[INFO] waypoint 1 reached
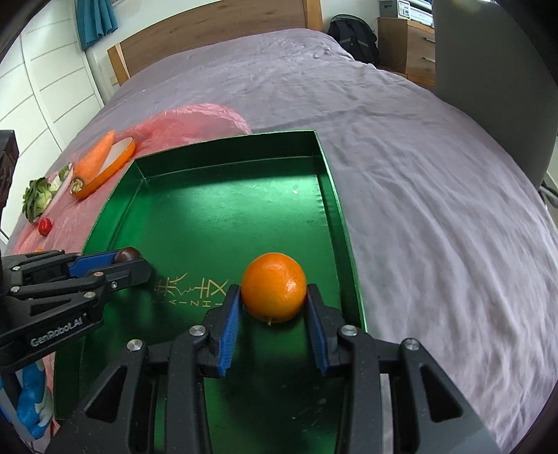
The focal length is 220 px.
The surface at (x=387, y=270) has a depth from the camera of 13.5 centimeters.
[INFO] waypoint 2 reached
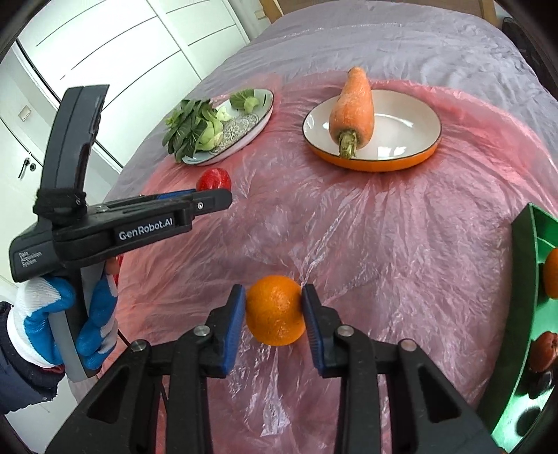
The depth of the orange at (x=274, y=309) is 11.1 centimeters.
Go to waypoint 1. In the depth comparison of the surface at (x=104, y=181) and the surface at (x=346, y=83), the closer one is the surface at (x=104, y=181).
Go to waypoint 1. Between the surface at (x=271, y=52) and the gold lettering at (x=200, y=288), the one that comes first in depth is the gold lettering at (x=200, y=288).
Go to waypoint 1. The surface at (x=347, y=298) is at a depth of 11.8 centimeters.
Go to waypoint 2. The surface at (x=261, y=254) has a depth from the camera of 18.7 centimeters.
